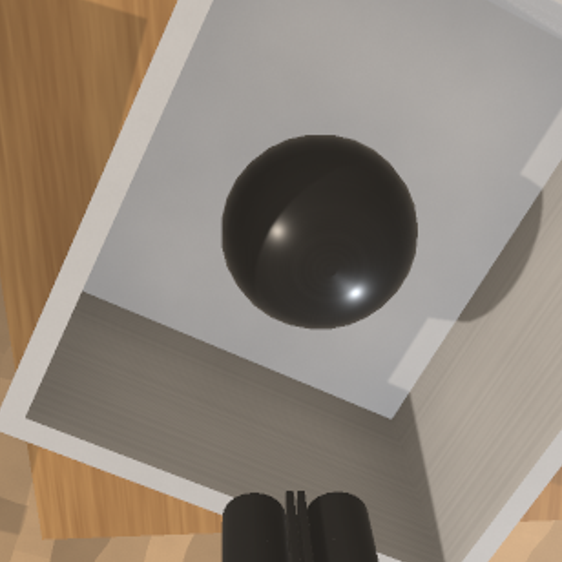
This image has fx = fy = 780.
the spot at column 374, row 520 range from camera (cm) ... 25
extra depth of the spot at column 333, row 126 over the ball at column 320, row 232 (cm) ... 5
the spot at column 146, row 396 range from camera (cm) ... 25
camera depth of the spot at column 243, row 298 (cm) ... 30
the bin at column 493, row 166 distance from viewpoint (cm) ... 28
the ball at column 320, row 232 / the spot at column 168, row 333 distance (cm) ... 10
